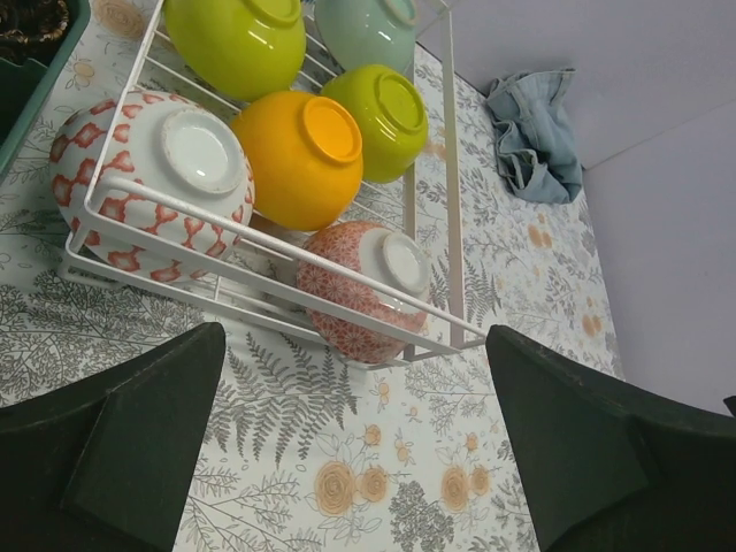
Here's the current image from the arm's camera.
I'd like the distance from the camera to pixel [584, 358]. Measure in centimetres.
70.5 centimetres.
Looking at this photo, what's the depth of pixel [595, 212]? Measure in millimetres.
945 millimetres.
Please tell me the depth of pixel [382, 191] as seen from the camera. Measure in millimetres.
500 millimetres.
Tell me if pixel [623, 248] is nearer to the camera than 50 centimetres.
No.
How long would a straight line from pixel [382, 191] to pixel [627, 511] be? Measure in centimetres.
44.9 centimetres.
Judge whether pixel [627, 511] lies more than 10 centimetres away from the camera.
No.
